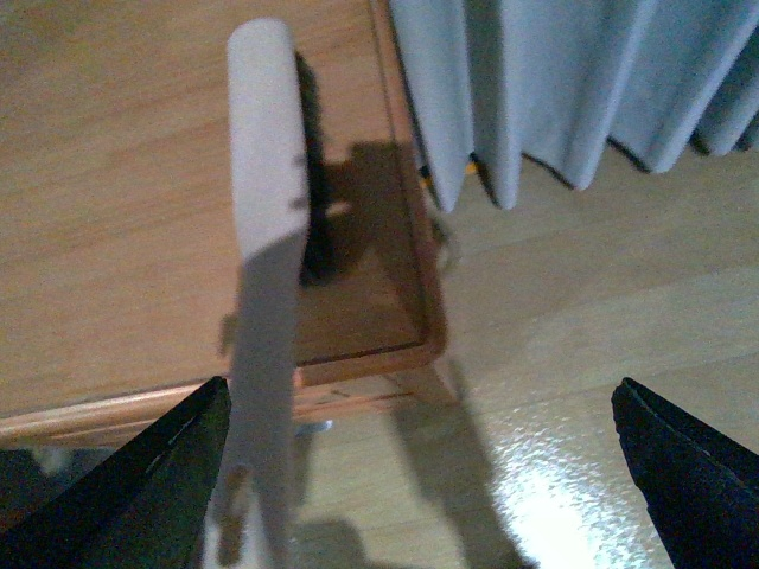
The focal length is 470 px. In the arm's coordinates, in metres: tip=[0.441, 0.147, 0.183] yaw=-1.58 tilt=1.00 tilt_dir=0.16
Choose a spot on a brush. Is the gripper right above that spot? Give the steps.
Brush: at (267, 237)
Where the gripper would land: (499, 502)
Error right in the image ≈ -0.074 m
Error up in the image ≈ 0.085 m
Image right, in the arm's axes = (cos(yaw), sin(yaw)) = (cos(-1.58), sin(-1.58)) = (-0.009, -1.000)
Image up, in the arm's axes = (-sin(yaw), cos(yaw)) = (1.000, -0.009)
Move = error right × image right + error up × image up = -0.074 × (-0.009, -1.000) + 0.085 × (1.000, -0.009) = (0.086, 0.073) m
Goal = tip + move = (0.441, 0.147) + (0.086, 0.073) = (0.527, 0.220) m
Length of the move = √(0.086² + 0.073²) = 0.113 m
Lined up (within 0.02 m)? 0.113 ≥ 0.02, so no
